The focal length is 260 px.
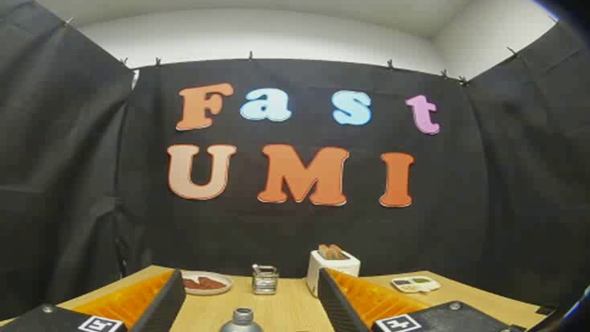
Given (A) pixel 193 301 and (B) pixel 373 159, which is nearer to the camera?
(A) pixel 193 301

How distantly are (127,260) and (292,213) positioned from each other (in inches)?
30.89

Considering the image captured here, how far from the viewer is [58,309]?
52mm

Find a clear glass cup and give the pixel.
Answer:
(264, 279)

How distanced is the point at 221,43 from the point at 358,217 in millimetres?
1440

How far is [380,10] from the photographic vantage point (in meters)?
1.629

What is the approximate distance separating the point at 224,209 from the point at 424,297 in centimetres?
86.4

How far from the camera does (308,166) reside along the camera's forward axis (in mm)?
1047

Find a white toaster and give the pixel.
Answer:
(342,265)

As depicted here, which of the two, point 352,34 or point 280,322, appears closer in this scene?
point 280,322

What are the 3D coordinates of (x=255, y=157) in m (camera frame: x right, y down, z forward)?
(-0.158, -0.038, 1.047)

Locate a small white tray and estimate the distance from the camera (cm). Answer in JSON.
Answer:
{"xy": [415, 284], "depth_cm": 83.6}

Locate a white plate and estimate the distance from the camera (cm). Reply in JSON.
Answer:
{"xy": [206, 283], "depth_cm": 77.8}

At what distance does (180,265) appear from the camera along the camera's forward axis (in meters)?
0.965

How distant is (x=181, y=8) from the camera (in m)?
1.531

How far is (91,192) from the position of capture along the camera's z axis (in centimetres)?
85.0

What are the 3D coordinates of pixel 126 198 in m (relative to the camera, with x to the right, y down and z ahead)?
(-0.730, 0.160, 0.974)

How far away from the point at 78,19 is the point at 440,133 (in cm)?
273.1

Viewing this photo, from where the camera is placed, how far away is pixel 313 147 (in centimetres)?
106.2

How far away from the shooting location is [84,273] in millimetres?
734

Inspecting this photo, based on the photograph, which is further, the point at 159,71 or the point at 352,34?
the point at 352,34
